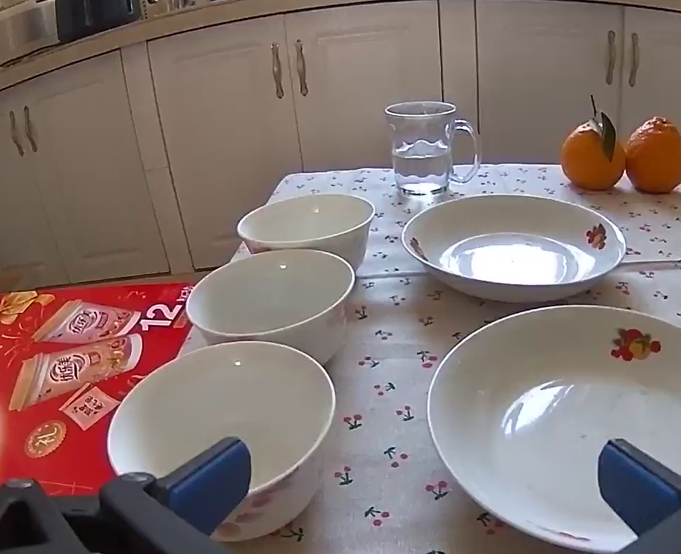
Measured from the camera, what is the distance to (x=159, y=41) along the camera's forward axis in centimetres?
125.3

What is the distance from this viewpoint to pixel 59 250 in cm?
158.2

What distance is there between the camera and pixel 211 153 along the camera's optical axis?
139.8 centimetres

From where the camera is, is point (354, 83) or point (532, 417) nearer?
point (532, 417)

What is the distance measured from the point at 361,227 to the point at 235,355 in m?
0.163

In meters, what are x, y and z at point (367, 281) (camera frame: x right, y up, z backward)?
(0.022, -0.004, -0.438)

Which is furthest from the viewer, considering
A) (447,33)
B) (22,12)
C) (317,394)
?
(22,12)

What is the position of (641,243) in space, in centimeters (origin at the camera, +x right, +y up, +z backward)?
(28.5, 3.7, -45.2)

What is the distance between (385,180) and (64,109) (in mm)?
1171

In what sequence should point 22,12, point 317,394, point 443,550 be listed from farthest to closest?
point 22,12
point 317,394
point 443,550

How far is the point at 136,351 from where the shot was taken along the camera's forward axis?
17.44 inches

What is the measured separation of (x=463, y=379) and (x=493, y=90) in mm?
1144

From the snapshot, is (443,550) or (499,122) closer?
(443,550)

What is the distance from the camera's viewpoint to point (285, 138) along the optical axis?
136.3 cm

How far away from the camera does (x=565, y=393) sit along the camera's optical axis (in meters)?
0.283

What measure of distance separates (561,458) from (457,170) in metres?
0.489

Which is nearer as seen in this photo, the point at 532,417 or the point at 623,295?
the point at 532,417

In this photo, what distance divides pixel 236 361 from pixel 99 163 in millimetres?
1376

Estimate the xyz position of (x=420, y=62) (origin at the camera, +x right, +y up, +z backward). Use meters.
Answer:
(0.181, 0.532, -1.235)

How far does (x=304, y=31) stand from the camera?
4.012 feet

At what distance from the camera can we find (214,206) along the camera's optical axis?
1471 mm

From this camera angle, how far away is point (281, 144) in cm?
137.2

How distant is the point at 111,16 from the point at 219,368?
137.6 centimetres
